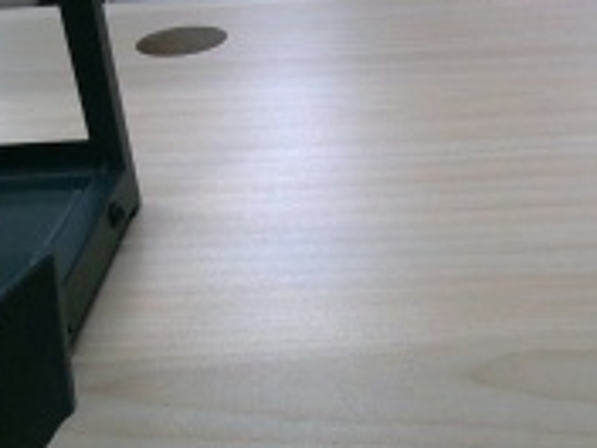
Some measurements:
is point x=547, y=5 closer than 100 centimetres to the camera yes
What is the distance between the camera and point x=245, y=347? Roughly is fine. 21 centimetres
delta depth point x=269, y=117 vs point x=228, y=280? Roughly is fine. 11 centimetres
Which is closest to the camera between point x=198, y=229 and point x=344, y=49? point x=198, y=229
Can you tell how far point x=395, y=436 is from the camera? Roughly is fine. 18 centimetres
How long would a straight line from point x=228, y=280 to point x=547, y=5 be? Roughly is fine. 35 centimetres
